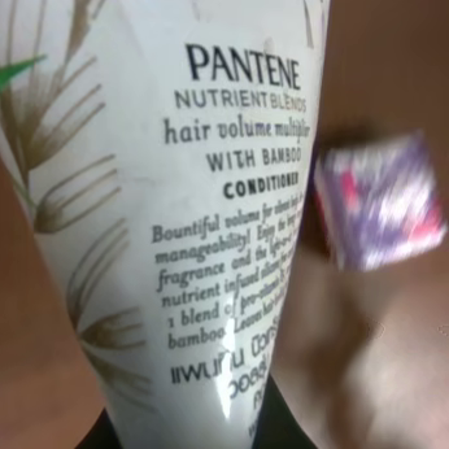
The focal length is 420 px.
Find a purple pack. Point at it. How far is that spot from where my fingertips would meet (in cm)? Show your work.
Where the fingertips would meet: at (197, 365), depth ~ 9.5 cm
Purple pack: at (383, 219), depth ~ 45.5 cm
Forward = object depth - fingertip depth = 45.5 - 9.5 = 36.0 cm
Right of the fingertips ~ 19.8 cm
Down from the fingertips ~ -3.0 cm
Straight-line distance = sqrt(forward**2 + right**2 + down**2) = sqrt(36.0**2 + 19.8**2 + (-3.0)**2) = 41.2 cm
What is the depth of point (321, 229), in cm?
50.1
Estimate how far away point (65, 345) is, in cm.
40.3
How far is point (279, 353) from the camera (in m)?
0.474
